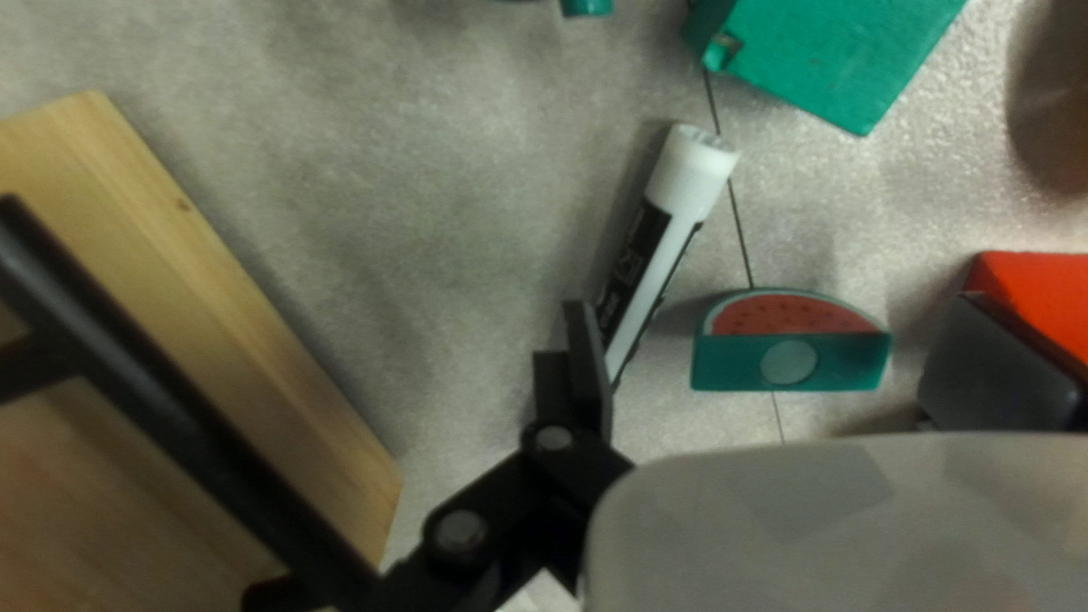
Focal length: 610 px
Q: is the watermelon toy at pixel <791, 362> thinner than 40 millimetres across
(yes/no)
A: yes
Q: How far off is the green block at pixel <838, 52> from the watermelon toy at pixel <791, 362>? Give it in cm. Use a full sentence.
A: The estimated distance from the green block at pixel <838, 52> to the watermelon toy at pixel <791, 362> is 8.2 centimetres.
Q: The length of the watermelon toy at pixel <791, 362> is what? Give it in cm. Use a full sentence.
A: The true length of the watermelon toy at pixel <791, 362>, not its pixel size, is 5.2 centimetres.
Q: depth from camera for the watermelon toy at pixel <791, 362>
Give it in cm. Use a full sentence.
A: The distance between the lens and the watermelon toy at pixel <791, 362> is 16.9 centimetres.
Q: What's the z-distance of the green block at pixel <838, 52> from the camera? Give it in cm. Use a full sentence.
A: The depth of the green block at pixel <838, 52> is 12.0 centimetres.
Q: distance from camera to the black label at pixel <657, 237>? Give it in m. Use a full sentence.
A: Relative to the camera, the black label at pixel <657, 237> sits at a depth of 0.161 metres.
